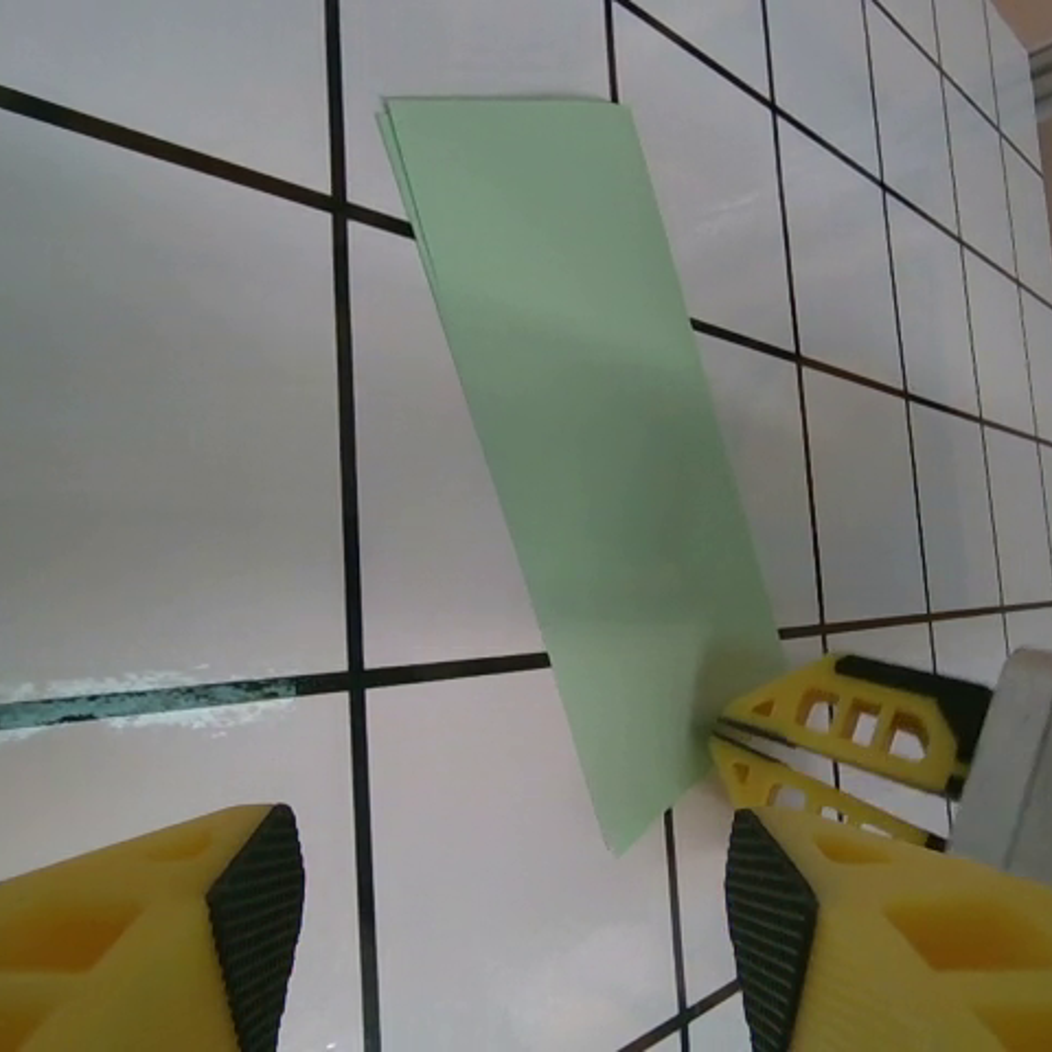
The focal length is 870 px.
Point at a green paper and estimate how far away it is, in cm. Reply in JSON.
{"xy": [529, 196], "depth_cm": 22.8}
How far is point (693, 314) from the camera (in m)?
0.28
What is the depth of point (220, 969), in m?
0.07
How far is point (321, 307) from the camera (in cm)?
17.9
